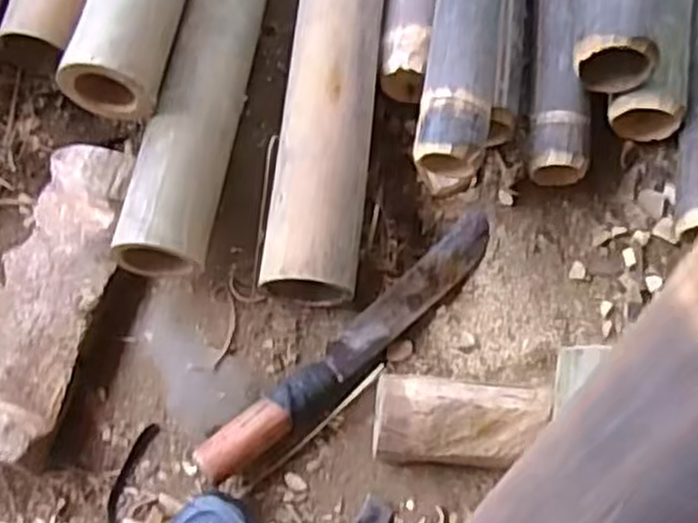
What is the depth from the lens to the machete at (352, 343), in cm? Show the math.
Opposite edges: (205, 480), (489, 232)
Actual size parallel to the image plane ~ 33.4 cm
Size in pixels = sqrt((489 - 205)**2 + (480 - 232)**2) = 377 px
Focal length ~ 780 px
Depth = focal length * actual size / size in pixels = 780 * 33.4 / 377 = 69.1 cm
